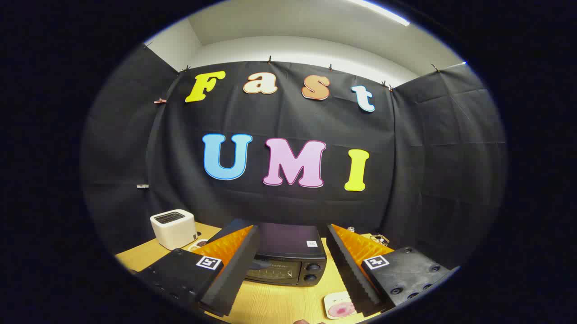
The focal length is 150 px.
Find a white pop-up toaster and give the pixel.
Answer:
(173, 228)

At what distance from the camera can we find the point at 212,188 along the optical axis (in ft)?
2.622

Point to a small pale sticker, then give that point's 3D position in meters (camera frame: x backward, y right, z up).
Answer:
(312,243), at (-0.383, 0.057, -0.258)

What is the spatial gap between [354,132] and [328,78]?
1.776 ft

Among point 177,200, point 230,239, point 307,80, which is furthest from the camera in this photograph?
point 307,80

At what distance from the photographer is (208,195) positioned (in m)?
0.794

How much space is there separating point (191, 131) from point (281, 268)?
1.002m

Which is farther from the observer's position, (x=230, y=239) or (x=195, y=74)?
(x=195, y=74)

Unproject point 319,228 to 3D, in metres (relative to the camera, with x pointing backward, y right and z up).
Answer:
(-0.873, 0.172, -0.450)

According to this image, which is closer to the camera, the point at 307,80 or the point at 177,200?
the point at 177,200

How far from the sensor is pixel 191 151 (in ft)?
2.585

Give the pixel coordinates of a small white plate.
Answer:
[338,306]

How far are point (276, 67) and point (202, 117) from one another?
2.273 ft

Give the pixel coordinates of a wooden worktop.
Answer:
(275, 303)

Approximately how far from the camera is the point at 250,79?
85.2 centimetres

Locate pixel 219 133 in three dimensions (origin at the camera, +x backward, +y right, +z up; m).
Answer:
(-0.820, -0.455, 0.247)

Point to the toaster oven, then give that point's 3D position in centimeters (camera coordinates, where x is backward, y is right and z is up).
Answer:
(286, 256), at (-30.6, -1.6, -25.5)

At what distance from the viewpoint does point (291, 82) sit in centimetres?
88.8

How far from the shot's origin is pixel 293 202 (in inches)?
33.80

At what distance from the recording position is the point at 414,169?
0.842 meters

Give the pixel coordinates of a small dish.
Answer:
(198, 245)

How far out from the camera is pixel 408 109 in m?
0.885

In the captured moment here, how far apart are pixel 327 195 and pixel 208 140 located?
84.3cm
